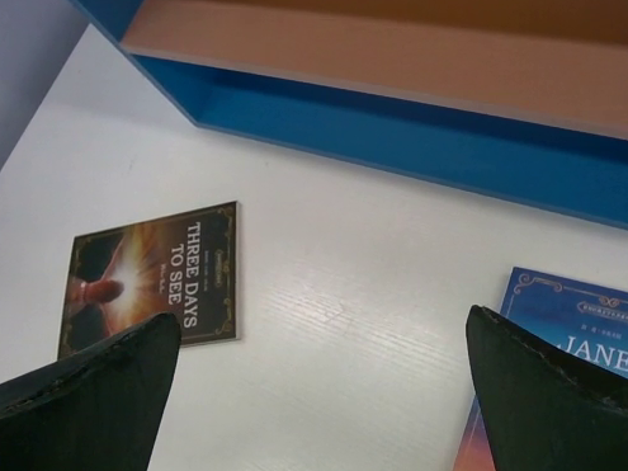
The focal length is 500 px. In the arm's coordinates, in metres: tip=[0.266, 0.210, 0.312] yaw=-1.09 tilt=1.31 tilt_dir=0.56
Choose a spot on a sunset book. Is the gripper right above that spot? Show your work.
Sunset book: pixel (168, 264)
Where the gripper would land: (443, 418)
Error right in the picture ≈ -0.263 m
Error up in the picture ≈ 0.160 m
Picture right, in the arm's axes = (cos(yaw), sin(yaw)) = (cos(-1.09), sin(-1.09)) = (0.462, -0.887)
Picture up, in the arm's axes = (-sin(yaw), cos(yaw)) = (0.887, 0.462)
Move = error right × picture right + error up × picture up = -0.263 × (0.462, -0.887) + 0.160 × (0.887, 0.462) = (0.020, 0.307) m
Goal = tip + move = (0.266, 0.210) + (0.020, 0.307) = (0.286, 0.517) m
Distance to move = √(0.020² + 0.307²) = 0.308 m
Lined up (within 0.02 m)? 0.308 ≥ 0.02, so no
